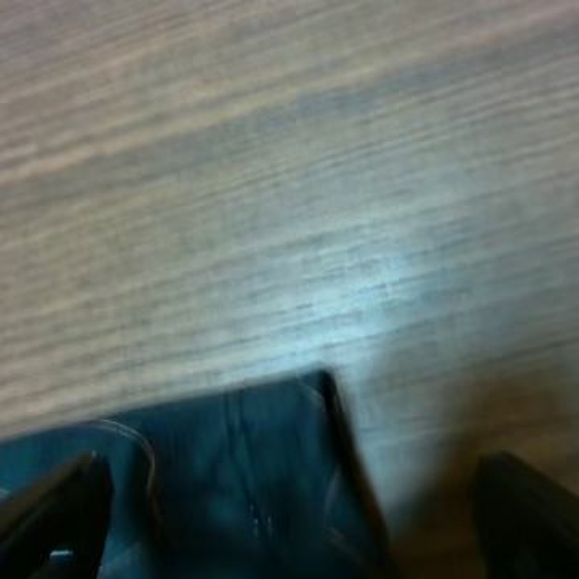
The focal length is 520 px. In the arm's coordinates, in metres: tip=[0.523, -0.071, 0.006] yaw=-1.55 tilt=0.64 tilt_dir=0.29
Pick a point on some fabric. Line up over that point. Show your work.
Fabric: pixel (240, 504)
Going straight down, the gripper lands at: (301, 469)
Offset right in the image ≈ -0.012 m
Offset up in the image ≈ -0.007 m
Image right, in the arm's axes = (cos(yaw), sin(yaw)) = (cos(-1.55), sin(-1.55)) = (0.021, -1.000)
Image up, in the arm's axes = (-sin(yaw), cos(yaw)) = (1.000, 0.021)
Move = offset right × image right + offset up × image up = -0.012 × (0.021, -1.000) + (-0.007) × (1.000, 0.021) = (-0.007, 0.012) m
New position = tip + move = (0.523, -0.071) + (-0.007, 0.012) = (0.516, -0.059) m
Length of the move = √((-0.007)² + 0.012²) = 0.014 m
Lined up before moving (within 0.02 m)? 0.014 < 0.02, so yes
